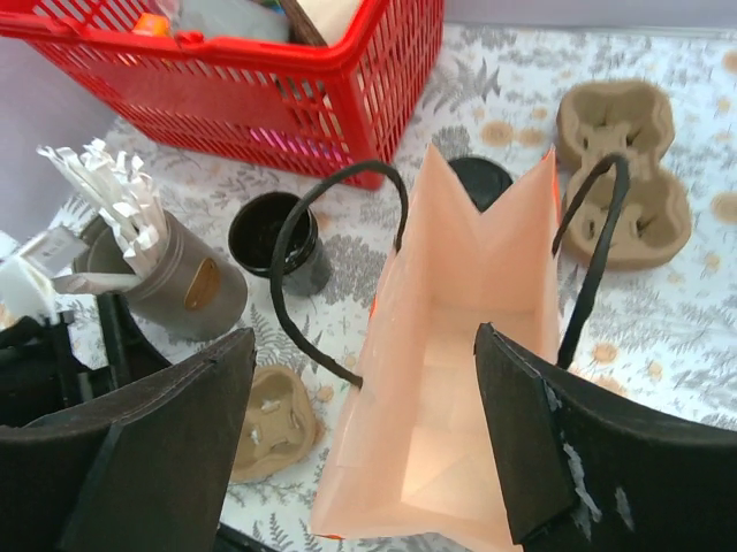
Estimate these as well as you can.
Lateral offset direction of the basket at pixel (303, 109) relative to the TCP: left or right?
Left

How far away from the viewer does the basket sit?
43.1 centimetres

